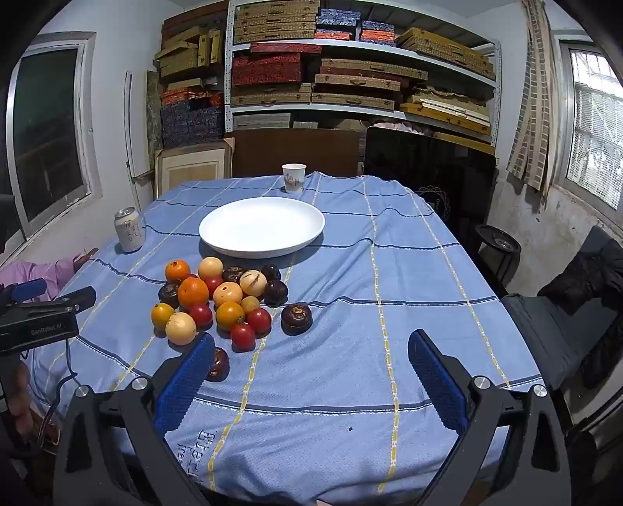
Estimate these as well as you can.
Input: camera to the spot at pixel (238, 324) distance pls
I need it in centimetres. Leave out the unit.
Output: 26.9
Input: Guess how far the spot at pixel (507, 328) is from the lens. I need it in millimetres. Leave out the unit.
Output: 276
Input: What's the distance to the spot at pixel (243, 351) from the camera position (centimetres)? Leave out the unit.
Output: 26.3
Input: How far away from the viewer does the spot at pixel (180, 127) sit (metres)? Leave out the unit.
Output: 1.384
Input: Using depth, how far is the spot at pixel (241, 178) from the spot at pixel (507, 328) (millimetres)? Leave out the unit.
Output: 899
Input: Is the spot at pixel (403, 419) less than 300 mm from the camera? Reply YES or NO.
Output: YES
